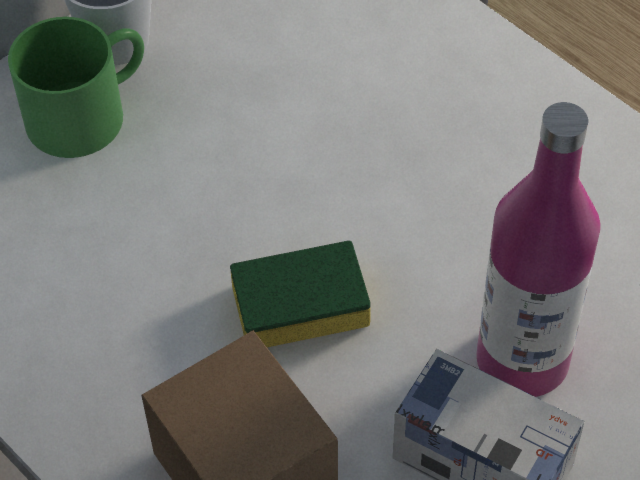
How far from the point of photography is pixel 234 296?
4.292ft

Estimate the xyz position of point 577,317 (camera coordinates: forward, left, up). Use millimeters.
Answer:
(1184, -195, -59)

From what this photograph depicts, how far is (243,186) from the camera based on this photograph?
138.0 cm

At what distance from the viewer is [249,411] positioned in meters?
1.142

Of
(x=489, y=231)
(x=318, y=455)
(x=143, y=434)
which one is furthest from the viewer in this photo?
(x=489, y=231)

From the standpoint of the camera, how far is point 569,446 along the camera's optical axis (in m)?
1.145

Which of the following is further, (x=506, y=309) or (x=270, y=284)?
(x=270, y=284)

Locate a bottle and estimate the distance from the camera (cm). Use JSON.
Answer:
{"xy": [540, 262], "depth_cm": 110.1}

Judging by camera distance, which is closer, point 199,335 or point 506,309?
point 506,309

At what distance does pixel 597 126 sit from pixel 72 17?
479 millimetres

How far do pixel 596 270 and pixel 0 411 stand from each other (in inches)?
19.93

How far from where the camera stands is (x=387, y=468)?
3.996 feet

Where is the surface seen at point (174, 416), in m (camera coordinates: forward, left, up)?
(1.141, 0.106, -0.128)

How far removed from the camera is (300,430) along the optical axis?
44.58 inches

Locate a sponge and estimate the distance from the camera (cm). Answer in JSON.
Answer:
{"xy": [301, 294], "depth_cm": 127.3}

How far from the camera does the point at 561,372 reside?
4.073ft

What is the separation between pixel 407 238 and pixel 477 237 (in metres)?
0.060

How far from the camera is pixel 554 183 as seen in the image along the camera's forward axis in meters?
1.061

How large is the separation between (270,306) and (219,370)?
0.118 meters
